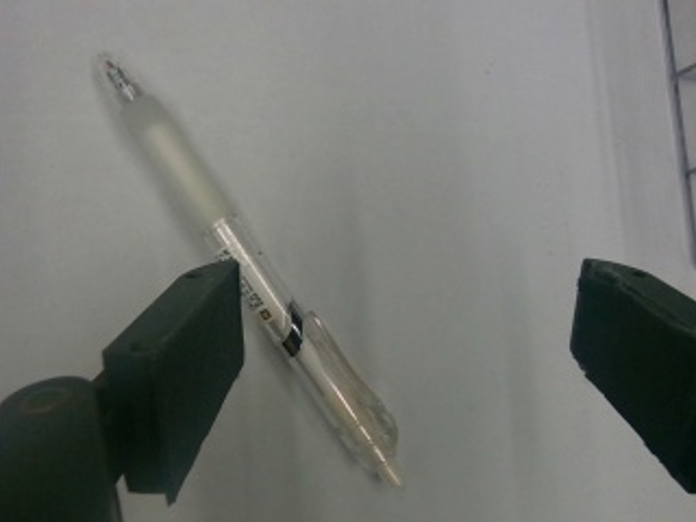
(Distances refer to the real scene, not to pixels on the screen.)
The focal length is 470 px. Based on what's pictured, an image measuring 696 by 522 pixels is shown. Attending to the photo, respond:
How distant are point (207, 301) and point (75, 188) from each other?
0.077 m

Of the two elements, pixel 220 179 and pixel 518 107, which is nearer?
pixel 220 179

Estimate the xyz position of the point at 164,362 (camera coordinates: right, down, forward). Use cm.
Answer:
(-2.5, 1.4, 6.6)

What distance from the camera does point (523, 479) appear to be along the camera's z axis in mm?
163

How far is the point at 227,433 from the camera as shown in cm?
13.7

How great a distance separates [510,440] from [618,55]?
160 mm

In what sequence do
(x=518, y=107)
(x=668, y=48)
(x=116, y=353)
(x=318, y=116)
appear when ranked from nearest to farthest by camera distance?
1. (x=116, y=353)
2. (x=318, y=116)
3. (x=518, y=107)
4. (x=668, y=48)

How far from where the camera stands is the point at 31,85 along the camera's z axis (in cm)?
13.0

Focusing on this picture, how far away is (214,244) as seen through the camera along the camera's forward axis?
0.132 meters

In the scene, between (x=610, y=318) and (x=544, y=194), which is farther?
(x=544, y=194)

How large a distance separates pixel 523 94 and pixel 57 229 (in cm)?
16.1

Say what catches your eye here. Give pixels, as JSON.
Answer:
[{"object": "clear pen", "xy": [264, 296]}]

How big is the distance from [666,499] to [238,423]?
0.169 m

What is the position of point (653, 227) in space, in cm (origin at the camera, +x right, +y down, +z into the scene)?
(12.5, -1.4, 18.8)

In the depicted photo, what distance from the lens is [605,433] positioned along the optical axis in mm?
174

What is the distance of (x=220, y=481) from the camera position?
5.36 inches

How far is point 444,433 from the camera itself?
0.156 meters

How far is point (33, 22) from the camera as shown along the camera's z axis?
131mm
